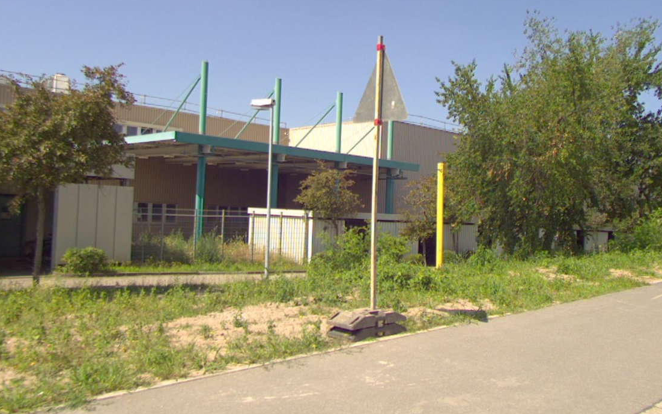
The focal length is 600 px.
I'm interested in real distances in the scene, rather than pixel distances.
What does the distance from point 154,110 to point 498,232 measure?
29.4 m

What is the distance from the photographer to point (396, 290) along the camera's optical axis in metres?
8.69

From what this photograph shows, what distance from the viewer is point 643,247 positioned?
53.6ft

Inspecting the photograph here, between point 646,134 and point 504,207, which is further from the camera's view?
point 646,134

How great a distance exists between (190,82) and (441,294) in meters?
24.5

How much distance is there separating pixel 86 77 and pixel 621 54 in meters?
14.5

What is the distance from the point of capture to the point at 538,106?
15493 mm

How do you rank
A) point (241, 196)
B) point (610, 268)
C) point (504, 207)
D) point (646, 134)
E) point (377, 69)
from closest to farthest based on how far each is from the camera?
point (377, 69), point (610, 268), point (504, 207), point (646, 134), point (241, 196)

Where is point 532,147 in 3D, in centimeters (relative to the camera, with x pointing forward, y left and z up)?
(1668, -559, 159)

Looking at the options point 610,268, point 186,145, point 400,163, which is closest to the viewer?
point 610,268

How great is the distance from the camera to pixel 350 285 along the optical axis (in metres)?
8.98

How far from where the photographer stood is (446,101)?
55.6 ft

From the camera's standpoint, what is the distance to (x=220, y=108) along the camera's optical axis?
44653 mm

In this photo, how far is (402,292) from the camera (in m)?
8.31

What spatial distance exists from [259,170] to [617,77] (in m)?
33.0

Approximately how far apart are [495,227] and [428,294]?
32.5ft

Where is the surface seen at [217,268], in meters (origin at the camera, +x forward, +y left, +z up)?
(20.78, 3.97, -2.08)

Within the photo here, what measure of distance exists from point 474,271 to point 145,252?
13624mm

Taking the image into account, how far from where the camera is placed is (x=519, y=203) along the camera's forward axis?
17129 mm

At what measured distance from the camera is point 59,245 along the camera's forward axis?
18.0 meters

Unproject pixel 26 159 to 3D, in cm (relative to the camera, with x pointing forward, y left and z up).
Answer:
(1169, 606, 90)

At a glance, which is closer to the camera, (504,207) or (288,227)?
(504,207)

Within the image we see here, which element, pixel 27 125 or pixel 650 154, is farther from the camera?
pixel 650 154
